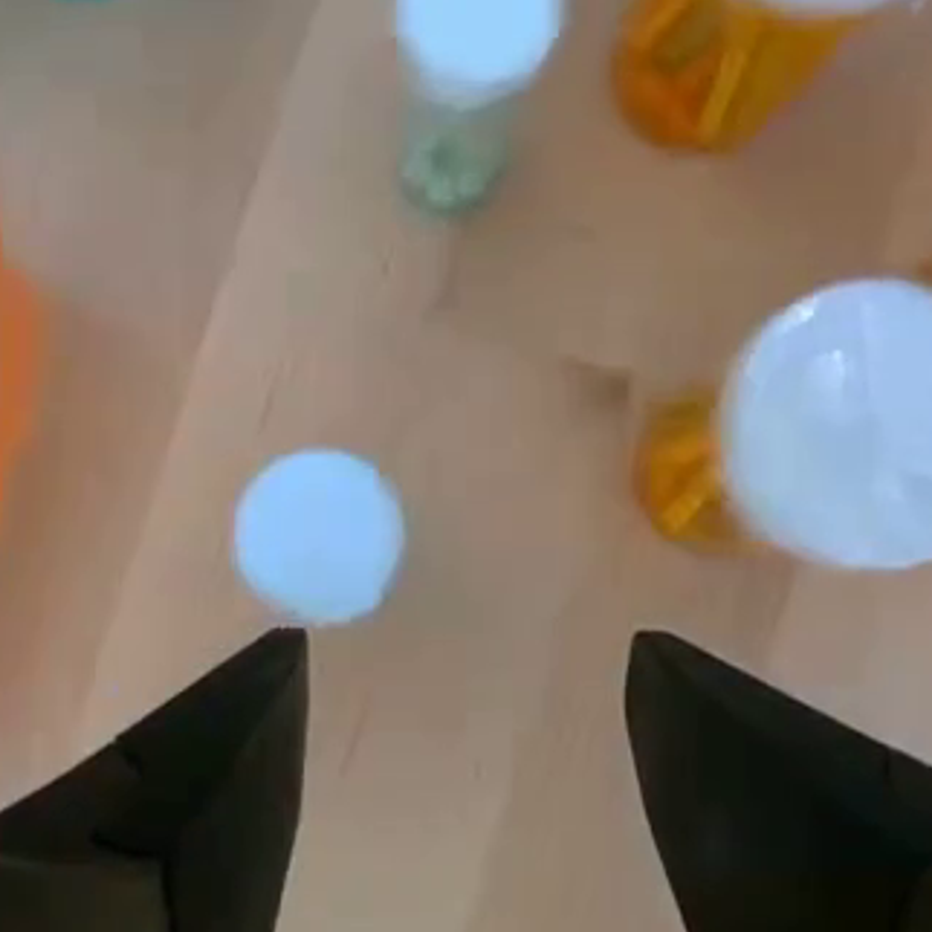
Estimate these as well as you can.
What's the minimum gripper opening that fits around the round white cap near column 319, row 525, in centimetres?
2.6 centimetres
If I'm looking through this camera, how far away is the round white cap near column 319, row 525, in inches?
5.8 inches
